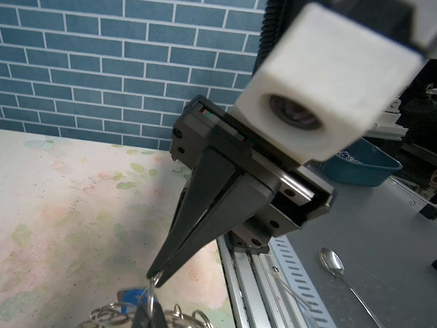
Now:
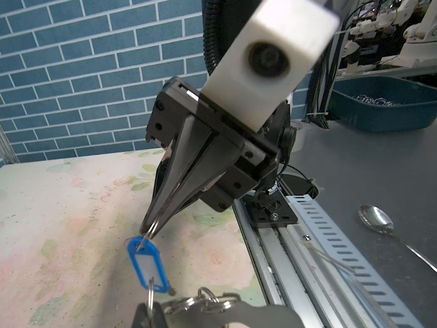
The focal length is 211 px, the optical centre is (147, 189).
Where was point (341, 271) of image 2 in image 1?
[299, 305]
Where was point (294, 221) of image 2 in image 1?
[266, 251]
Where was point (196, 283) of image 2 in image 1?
[174, 297]
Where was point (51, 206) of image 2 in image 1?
[27, 187]
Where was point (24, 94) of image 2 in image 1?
[12, 54]
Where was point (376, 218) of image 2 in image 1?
[332, 262]
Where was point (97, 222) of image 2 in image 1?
[78, 215]
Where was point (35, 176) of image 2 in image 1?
[11, 148]
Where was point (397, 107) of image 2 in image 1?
[358, 164]
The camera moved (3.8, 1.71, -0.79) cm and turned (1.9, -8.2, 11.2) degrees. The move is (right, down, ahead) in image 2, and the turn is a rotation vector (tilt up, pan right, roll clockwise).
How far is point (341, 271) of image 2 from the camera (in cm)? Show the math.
In image 1: (299, 305)
Lens distortion: small, but non-square pixels can throw off triangulation
Estimated depth: about 27.0 cm
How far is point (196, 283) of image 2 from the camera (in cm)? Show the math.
In image 1: (174, 297)
Lens distortion: small, but non-square pixels can throw off triangulation
Estimated depth: about 28.7 cm
